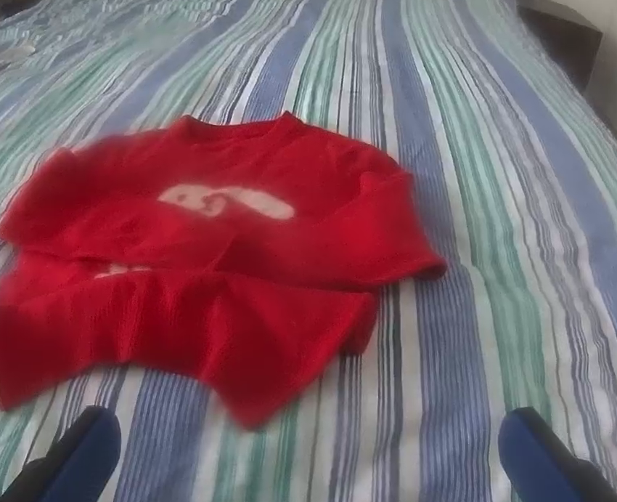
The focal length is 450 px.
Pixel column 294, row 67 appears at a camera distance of 667 millimeters.
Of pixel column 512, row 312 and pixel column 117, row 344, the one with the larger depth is pixel column 512, row 312.
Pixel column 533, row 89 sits 658 millimeters from the camera.
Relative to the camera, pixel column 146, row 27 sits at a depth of 922 millimeters.
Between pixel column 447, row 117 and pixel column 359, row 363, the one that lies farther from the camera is pixel column 447, row 117.
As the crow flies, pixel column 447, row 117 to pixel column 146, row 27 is 757 millimeters.
